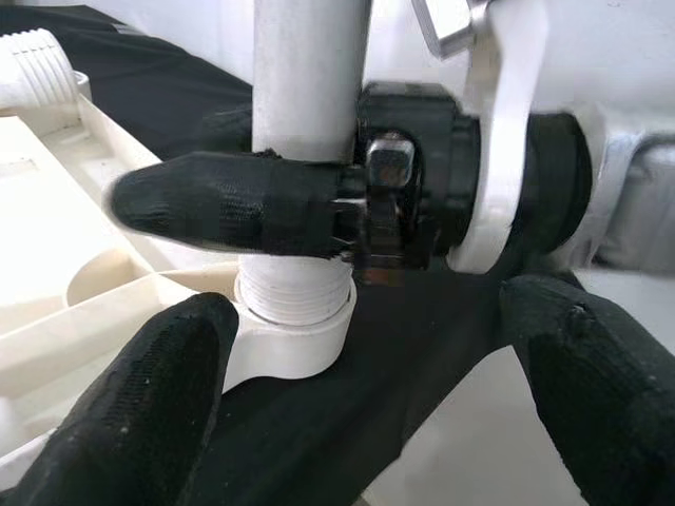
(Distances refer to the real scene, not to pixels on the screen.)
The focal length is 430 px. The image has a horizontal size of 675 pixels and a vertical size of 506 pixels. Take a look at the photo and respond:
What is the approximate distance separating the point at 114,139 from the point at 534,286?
1.077ft

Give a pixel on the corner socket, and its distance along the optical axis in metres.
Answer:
[290, 332], 0.191 metres

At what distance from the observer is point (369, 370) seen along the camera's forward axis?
22.8 centimetres

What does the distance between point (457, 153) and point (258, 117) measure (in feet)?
0.195

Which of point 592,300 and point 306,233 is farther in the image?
point 306,233

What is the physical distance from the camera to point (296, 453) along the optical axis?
197 mm

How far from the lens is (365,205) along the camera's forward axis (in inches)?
4.44

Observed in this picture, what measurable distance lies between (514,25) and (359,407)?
18.0 cm

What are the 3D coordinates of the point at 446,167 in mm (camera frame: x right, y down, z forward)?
(27, -22, 110)

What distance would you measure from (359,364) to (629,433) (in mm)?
173

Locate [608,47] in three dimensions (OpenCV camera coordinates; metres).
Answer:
(0.178, -0.136, 0.283)

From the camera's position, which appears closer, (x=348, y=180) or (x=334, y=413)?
(x=348, y=180)

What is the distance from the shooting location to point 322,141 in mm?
126

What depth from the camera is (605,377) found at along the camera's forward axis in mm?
67

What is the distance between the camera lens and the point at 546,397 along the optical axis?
0.081 meters

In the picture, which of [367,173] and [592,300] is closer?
[592,300]

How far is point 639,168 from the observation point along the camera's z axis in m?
0.116

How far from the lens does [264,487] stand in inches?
7.28
